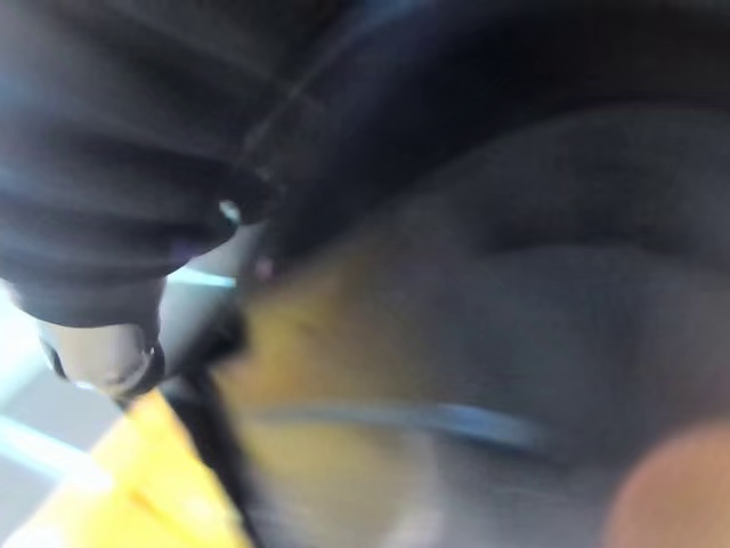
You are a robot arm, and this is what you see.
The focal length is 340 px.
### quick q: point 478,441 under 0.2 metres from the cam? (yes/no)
yes

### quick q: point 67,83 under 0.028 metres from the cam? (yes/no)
no

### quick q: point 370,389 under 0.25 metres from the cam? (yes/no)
yes

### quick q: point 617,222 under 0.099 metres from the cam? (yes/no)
yes

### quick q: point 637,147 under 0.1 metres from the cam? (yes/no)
yes

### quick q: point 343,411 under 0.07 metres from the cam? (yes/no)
no

